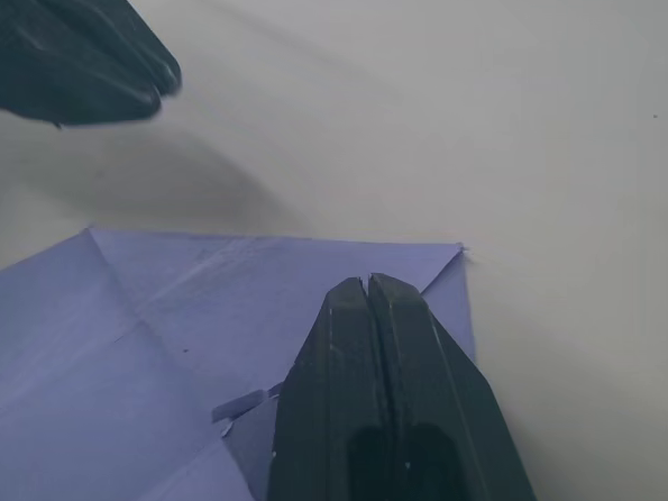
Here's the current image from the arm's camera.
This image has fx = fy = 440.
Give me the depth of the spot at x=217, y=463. approx. 83 millimeters
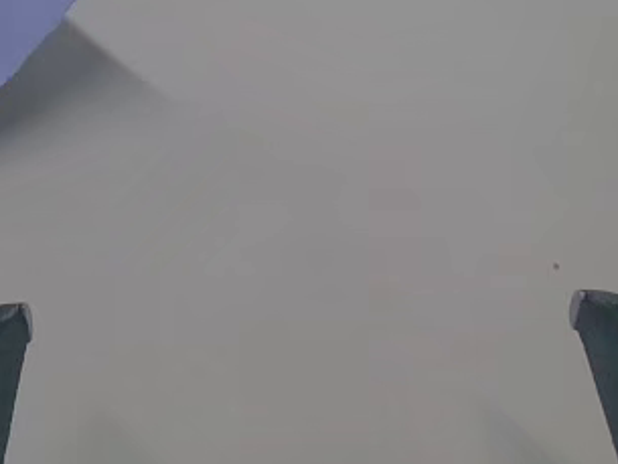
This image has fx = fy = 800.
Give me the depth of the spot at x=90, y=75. approx. 178 millimeters
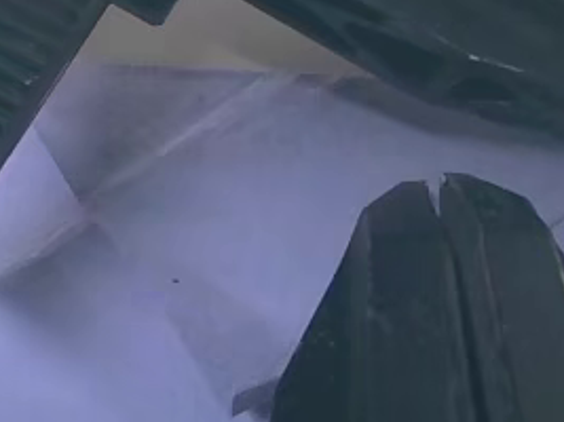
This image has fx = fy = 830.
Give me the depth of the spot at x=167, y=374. approx. 98 millimeters
